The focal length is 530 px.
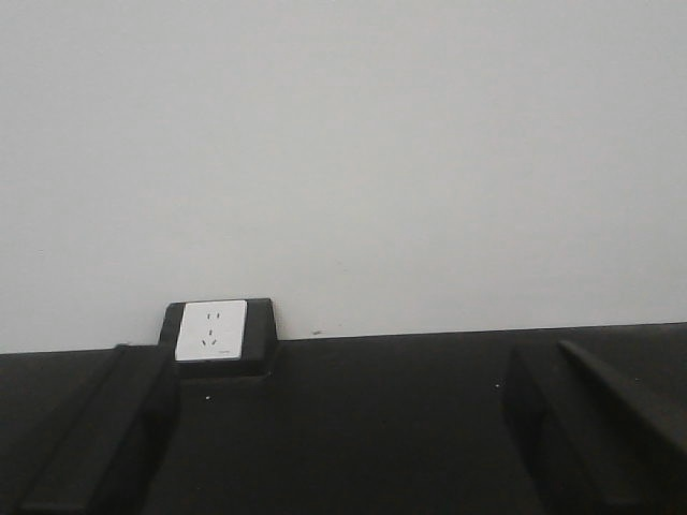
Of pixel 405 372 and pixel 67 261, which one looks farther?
pixel 67 261

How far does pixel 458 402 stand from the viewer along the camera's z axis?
594 mm

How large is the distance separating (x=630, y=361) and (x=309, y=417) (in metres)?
0.384

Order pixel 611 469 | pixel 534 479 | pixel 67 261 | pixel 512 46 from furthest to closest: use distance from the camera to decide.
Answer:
pixel 67 261, pixel 512 46, pixel 534 479, pixel 611 469

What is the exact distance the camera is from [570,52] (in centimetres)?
64.6

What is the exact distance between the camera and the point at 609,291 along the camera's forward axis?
71.7cm

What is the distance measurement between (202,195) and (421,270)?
31.4 centimetres

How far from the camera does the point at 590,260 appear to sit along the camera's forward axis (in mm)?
706

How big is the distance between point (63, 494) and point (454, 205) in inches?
25.95

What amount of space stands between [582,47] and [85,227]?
2.252 feet

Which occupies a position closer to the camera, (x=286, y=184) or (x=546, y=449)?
(x=546, y=449)

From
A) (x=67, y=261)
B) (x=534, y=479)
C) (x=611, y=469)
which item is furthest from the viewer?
(x=67, y=261)

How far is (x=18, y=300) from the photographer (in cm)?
78.2

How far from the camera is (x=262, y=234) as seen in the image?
0.728m

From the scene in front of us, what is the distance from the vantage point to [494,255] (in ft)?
2.344

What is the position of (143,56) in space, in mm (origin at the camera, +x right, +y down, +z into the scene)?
(-252, -231, 676)

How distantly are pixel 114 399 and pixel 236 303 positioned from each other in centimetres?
65.9

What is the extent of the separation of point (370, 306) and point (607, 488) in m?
0.676

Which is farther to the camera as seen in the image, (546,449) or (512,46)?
(512,46)

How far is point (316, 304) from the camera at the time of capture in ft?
2.469

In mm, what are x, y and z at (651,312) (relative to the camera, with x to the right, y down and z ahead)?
(413, 99, 719)

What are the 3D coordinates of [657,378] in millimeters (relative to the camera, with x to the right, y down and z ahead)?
(352, 156, 601)

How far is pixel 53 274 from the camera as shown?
0.766 meters
